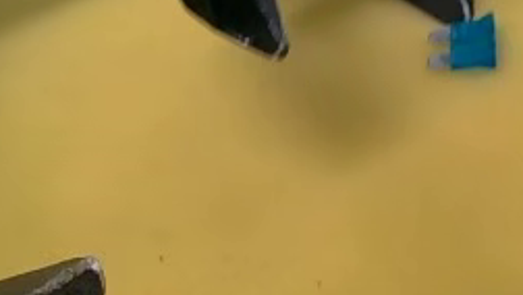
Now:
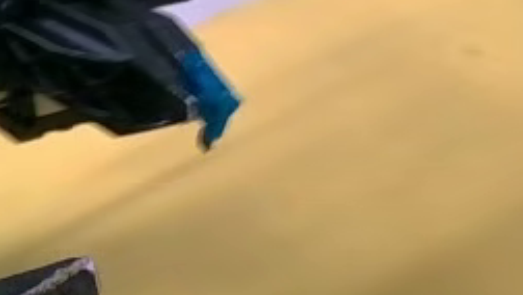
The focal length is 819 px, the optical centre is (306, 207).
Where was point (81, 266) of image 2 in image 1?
on the gripper
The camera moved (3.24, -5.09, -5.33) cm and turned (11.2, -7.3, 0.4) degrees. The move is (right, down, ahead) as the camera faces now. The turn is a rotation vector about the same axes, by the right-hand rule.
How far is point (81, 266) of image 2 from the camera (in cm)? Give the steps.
Match in image 1: it moves with the camera, so can't triangulate
Estimated depth ≈ 9.9 cm
